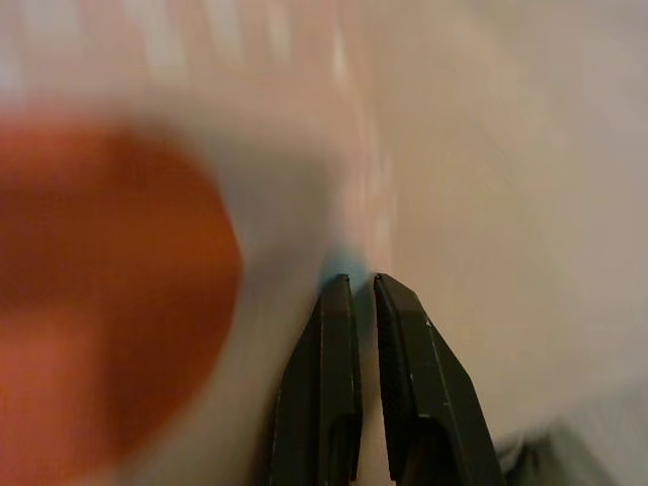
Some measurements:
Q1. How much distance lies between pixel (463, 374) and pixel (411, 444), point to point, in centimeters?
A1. 2.7 cm

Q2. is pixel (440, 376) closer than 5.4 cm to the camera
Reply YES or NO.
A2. NO

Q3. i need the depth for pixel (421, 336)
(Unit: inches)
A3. 3.1 in

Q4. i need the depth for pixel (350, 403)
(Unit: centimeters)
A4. 6.9 cm

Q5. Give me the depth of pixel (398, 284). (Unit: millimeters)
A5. 96 mm

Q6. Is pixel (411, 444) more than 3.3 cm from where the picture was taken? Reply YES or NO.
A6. YES

